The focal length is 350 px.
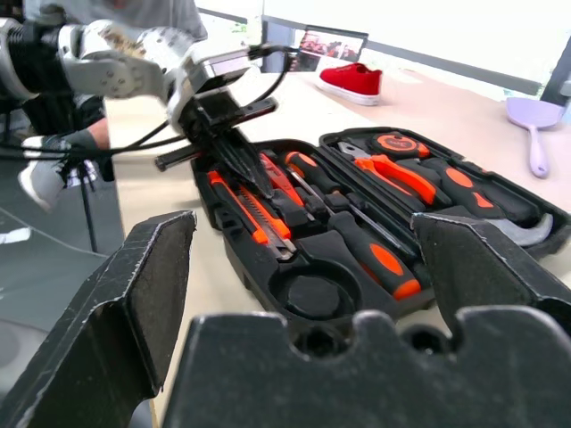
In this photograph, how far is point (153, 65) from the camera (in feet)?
1.04

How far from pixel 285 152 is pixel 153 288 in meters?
0.35

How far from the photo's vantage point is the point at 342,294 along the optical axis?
0.23 metres

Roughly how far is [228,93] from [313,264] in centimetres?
17.4

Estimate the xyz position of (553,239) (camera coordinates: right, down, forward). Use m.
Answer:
(0.224, 0.022, 0.287)

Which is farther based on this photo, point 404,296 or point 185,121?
point 185,121

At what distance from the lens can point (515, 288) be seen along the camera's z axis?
0.202 feet

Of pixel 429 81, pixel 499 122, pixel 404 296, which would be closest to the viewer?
pixel 404 296

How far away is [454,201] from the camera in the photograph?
32.8 centimetres

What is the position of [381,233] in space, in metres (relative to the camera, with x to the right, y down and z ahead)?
(0.080, 0.017, 0.285)

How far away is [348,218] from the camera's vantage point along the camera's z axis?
292 mm

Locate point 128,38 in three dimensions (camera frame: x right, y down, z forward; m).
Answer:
(-0.141, -0.159, 0.319)

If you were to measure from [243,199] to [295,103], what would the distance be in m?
0.41

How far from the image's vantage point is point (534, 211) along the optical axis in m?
0.32

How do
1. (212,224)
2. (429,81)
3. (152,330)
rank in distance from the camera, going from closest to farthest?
(152,330) → (212,224) → (429,81)

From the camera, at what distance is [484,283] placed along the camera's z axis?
70 mm

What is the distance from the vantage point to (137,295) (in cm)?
6.2

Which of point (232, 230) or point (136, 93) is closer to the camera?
point (232, 230)

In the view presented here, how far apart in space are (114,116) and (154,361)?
539 millimetres

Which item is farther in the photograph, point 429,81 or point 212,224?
point 429,81

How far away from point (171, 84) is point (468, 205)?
0.29 meters

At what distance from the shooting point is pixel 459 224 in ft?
0.26

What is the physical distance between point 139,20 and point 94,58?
0.92 m
